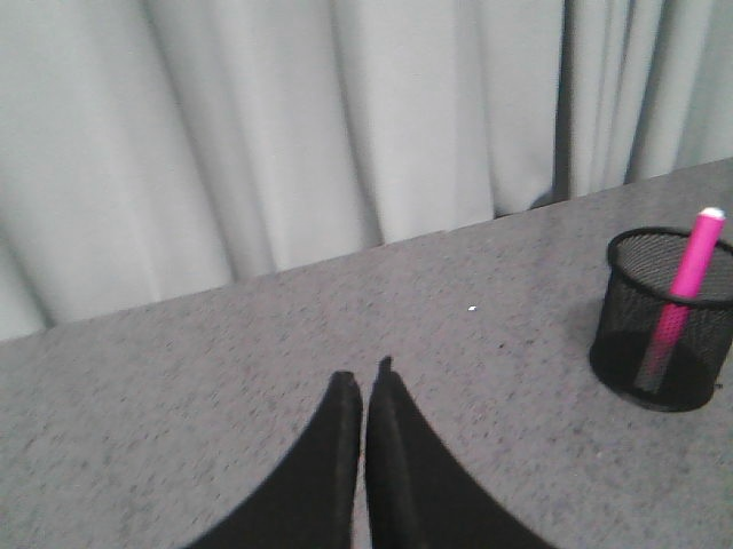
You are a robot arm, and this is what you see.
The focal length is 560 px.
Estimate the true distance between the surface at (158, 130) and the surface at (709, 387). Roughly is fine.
41 cm.
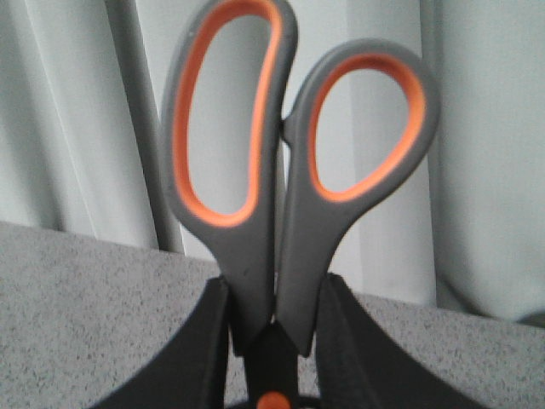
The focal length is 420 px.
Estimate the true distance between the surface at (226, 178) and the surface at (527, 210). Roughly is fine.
25 cm.
